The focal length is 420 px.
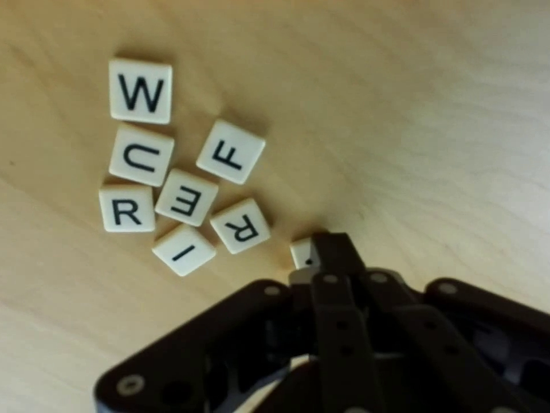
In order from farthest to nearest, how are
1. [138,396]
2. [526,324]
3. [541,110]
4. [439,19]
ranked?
[541,110], [439,19], [526,324], [138,396]

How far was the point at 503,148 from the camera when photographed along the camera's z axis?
0.534ft

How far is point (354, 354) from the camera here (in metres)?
0.088

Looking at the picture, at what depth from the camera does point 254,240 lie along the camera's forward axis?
0.541 feet

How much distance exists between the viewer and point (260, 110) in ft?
0.468

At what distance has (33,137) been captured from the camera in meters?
0.137

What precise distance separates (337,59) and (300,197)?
0.051 metres

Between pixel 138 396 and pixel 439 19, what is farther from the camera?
pixel 439 19

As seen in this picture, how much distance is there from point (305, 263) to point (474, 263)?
7.7cm

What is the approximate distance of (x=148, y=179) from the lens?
145 mm

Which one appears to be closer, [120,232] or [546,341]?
[546,341]

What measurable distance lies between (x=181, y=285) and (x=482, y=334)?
0.372 ft

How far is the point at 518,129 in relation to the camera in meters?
0.159

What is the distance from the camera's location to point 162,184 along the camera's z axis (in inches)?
5.89

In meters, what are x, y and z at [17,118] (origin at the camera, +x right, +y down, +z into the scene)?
(-0.084, -0.029, 0.133)

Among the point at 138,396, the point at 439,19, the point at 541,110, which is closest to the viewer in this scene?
the point at 138,396

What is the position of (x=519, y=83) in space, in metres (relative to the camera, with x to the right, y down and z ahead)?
(0.085, -0.043, 0.150)

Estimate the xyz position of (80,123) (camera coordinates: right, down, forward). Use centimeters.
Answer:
(-6.4, -2.8, 13.6)

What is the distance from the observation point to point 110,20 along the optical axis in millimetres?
123

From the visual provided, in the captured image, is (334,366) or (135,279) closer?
(334,366)

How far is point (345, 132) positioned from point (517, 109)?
0.062 metres

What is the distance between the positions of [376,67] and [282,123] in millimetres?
35

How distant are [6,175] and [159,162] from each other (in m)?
0.054
